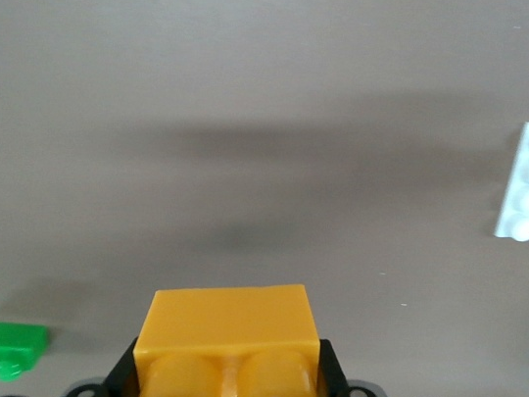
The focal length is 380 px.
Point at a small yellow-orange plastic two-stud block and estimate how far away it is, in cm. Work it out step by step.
Position in the image: (219, 351)
Opposite edges: (136, 363), (317, 363)
Apparent size = 317 - 136 = 181 px
True size ≈ 6.2 cm
Depth = focal length · true size / apparent size = 380 · 6.2 / 181 = 13.0 cm
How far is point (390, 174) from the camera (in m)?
0.390
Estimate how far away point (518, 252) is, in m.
0.440
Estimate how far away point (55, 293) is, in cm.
41.0
